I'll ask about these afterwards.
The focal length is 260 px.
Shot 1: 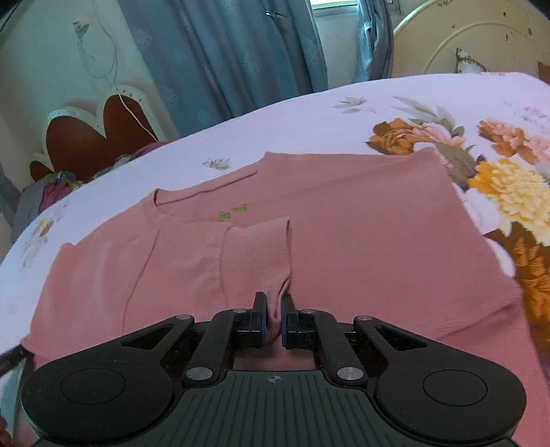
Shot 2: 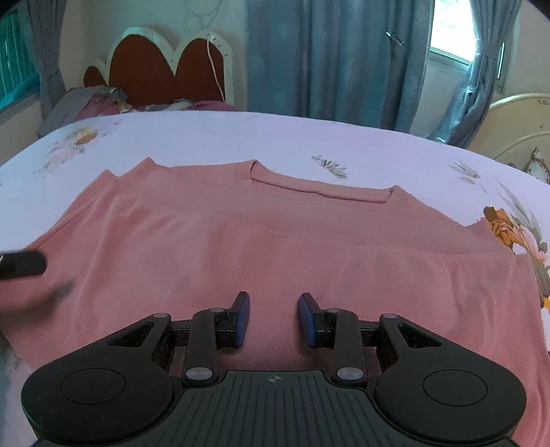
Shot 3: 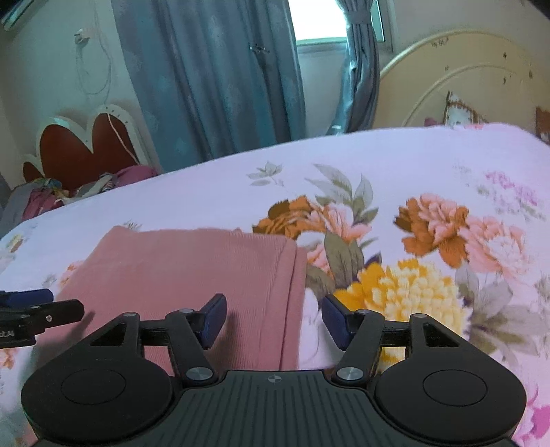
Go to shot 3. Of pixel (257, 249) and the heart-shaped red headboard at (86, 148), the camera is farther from the heart-shaped red headboard at (86, 148).
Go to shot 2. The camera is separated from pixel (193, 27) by 1.00 m.
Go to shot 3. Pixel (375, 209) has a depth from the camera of 0.28 m.
